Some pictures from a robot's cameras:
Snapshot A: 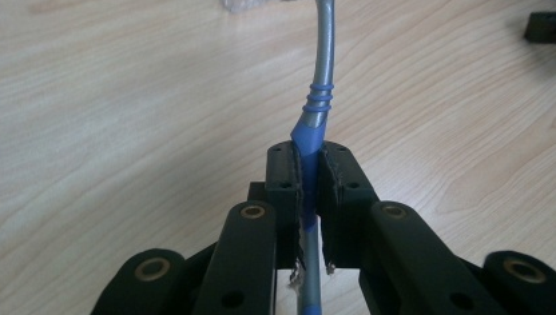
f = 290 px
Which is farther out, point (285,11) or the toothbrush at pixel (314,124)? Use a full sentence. Ranking point (285,11) and the toothbrush at pixel (314,124) by depth, the farther comes out as point (285,11).
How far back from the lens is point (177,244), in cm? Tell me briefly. The depth at point (177,244) is 15.7 centimeters.
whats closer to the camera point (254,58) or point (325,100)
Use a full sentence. Of point (325,100) and point (254,58), the one nearer the lens is point (325,100).
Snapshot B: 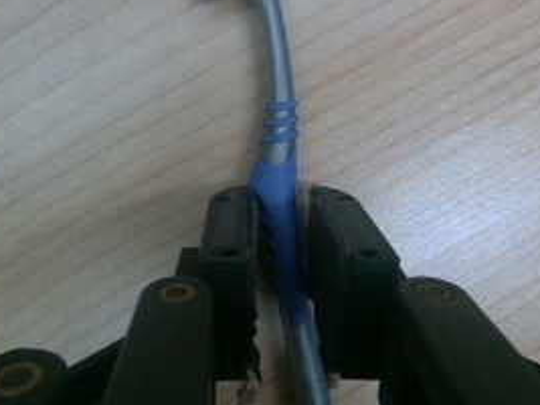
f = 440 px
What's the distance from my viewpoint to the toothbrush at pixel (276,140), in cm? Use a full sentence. Looking through the camera, the toothbrush at pixel (276,140) is about 9.1 centimeters away.
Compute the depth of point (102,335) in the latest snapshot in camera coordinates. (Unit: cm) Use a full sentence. The distance between the camera and point (102,335) in the latest snapshot comes out to 10.8 centimeters.
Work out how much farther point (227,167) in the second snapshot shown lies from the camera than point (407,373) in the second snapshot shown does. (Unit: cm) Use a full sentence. The distance from the camera to point (227,167) in the second snapshot shown exceeds that to point (407,373) in the second snapshot shown by 4.2 centimeters.
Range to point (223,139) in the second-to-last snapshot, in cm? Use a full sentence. Point (223,139) in the second-to-last snapshot lies at roughly 17.2 centimeters from the camera.
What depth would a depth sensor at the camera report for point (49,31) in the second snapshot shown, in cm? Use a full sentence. From where the picture was taken, point (49,31) in the second snapshot shown is about 10.3 centimeters away.
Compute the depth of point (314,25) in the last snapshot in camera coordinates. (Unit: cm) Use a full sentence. Point (314,25) in the last snapshot appears at a camera distance of 10.8 centimeters.
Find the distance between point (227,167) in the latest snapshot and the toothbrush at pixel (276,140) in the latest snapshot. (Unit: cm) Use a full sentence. The real-world distance between point (227,167) in the latest snapshot and the toothbrush at pixel (276,140) in the latest snapshot is approximately 2.1 centimeters.
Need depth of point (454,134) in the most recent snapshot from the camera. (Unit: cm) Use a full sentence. Point (454,134) in the most recent snapshot sits 11.2 centimeters from the camera.
